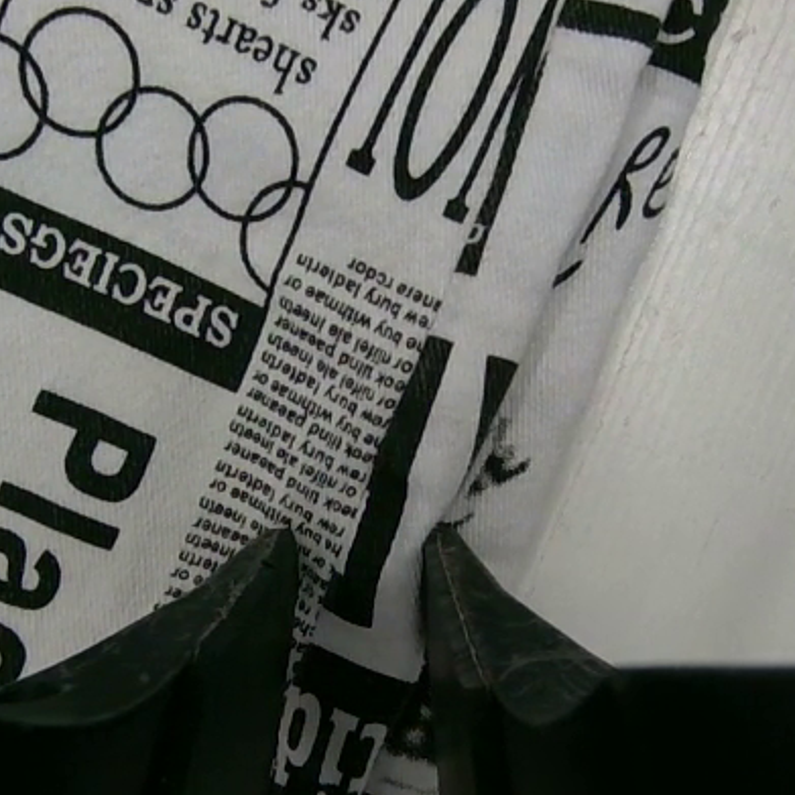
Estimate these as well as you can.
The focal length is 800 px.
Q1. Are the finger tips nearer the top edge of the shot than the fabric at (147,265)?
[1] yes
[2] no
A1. 2

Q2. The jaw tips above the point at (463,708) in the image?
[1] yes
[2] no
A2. 1

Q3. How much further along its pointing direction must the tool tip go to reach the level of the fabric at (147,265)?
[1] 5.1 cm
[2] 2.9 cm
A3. 2

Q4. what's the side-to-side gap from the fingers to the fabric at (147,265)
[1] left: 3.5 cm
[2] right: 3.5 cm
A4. 1

